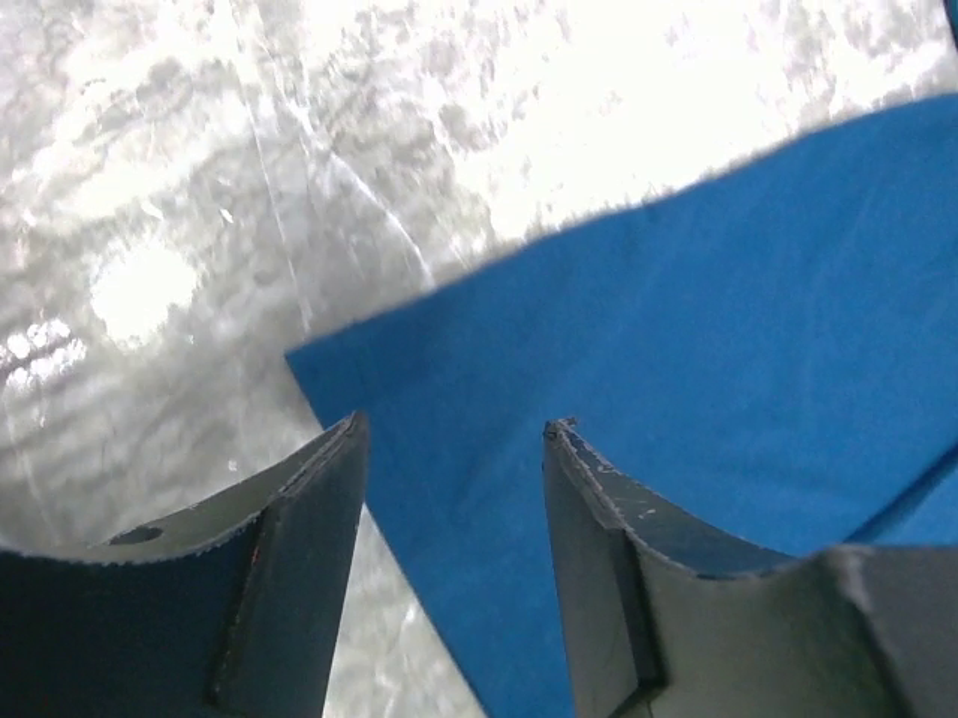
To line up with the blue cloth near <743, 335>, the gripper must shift right.
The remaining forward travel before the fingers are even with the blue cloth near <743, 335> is 0.105 m.
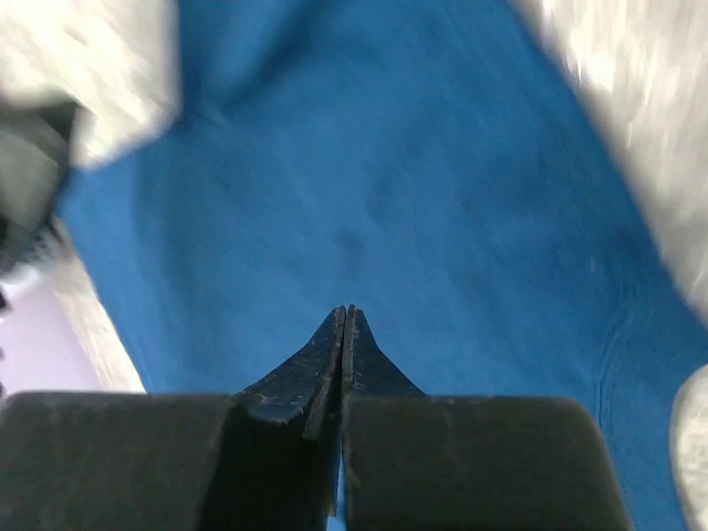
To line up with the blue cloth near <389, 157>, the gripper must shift right.
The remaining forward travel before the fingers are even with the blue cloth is 0.074 m.
